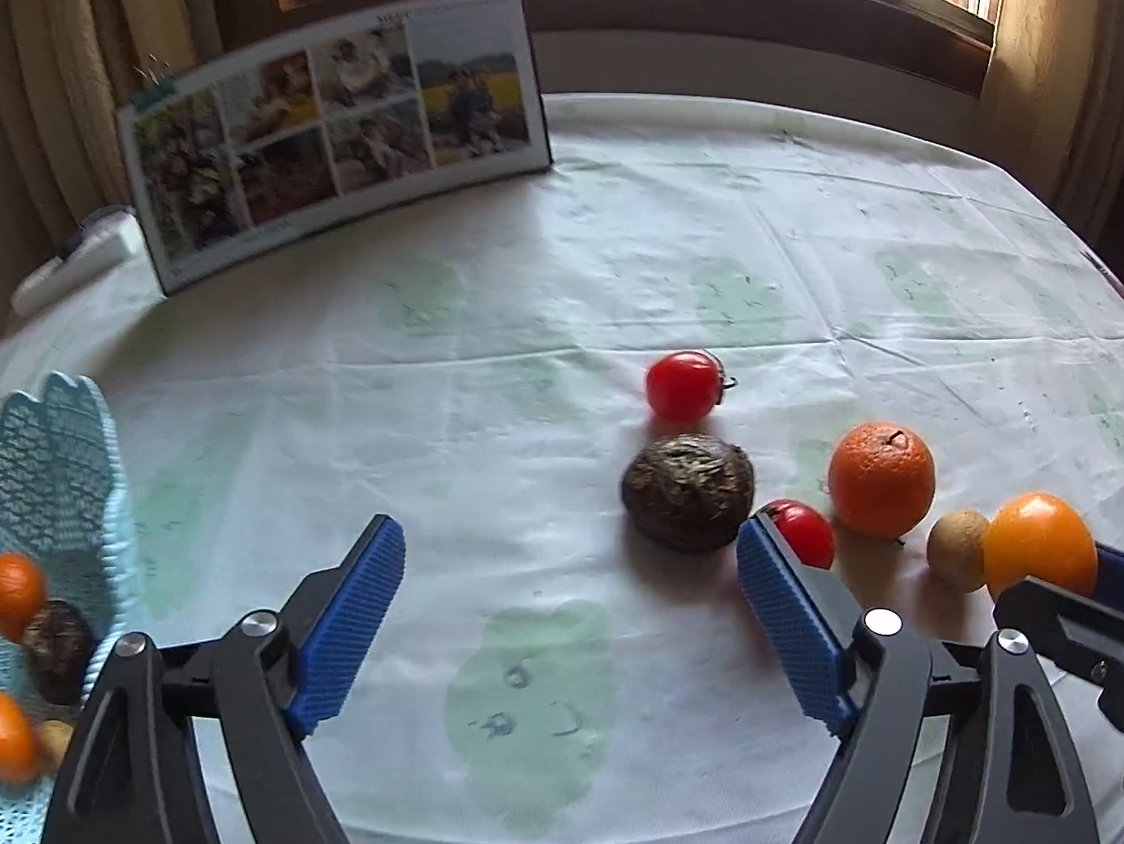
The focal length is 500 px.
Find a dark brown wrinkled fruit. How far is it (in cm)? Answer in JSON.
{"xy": [687, 490], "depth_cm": 13.7}
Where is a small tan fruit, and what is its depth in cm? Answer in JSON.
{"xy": [954, 552], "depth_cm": 11.8}
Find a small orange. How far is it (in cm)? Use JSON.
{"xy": [881, 468], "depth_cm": 12.9}
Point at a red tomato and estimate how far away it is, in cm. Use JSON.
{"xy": [805, 530], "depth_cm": 12.3}
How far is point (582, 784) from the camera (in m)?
0.100
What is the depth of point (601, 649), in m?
0.126
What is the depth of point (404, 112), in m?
0.277
